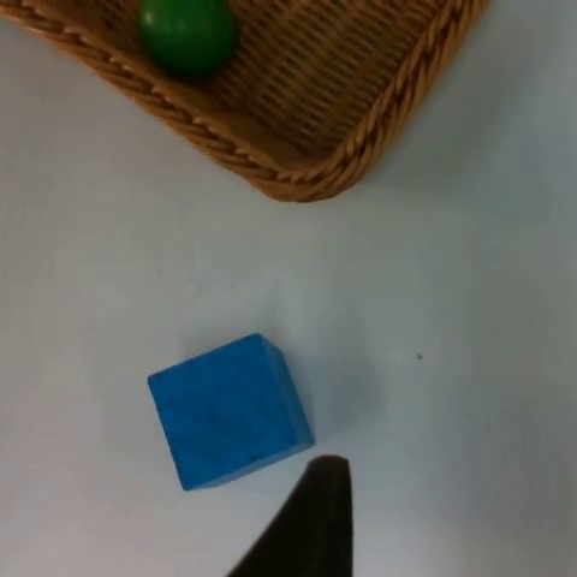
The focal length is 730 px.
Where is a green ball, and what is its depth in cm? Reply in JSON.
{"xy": [185, 33], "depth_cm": 33.8}
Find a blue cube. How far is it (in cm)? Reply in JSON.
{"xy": [230, 411], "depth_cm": 30.1}
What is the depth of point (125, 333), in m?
0.361
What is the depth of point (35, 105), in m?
0.387
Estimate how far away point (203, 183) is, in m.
0.373
